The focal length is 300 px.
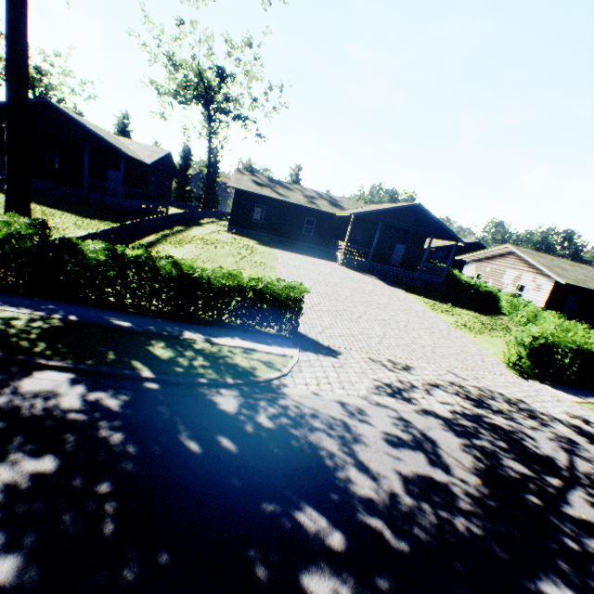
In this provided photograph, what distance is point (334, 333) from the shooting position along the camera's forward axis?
1180 centimetres

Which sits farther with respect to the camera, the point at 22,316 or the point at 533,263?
the point at 533,263

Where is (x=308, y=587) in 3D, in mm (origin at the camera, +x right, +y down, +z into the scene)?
(131, 3276, 3344)

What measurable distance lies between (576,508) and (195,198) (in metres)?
61.1

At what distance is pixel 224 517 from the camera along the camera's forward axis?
3889 mm

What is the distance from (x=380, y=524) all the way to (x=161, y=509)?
305 cm

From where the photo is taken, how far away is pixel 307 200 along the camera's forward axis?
28969mm

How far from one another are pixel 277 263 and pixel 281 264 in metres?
0.40

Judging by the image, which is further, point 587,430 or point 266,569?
point 587,430

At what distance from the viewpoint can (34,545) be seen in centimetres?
314

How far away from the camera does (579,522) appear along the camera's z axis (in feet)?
17.4

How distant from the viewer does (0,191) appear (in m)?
19.6

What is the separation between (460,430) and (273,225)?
80.8 ft

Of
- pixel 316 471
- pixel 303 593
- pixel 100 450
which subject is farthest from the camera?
pixel 316 471

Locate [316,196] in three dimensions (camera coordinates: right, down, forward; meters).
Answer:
(2.01, -10.62, 31.33)

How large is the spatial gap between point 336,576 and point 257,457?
195 centimetres

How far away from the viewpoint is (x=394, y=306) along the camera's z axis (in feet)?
58.4

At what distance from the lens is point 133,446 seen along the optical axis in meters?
4.61

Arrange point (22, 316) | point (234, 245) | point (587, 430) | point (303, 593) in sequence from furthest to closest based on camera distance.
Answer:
point (234, 245) → point (587, 430) → point (22, 316) → point (303, 593)

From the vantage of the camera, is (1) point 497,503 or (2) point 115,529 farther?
(1) point 497,503

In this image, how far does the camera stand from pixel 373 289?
20.7 m

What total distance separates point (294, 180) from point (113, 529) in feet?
202

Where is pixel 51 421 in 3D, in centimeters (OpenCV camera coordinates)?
(-388, 198, 470)
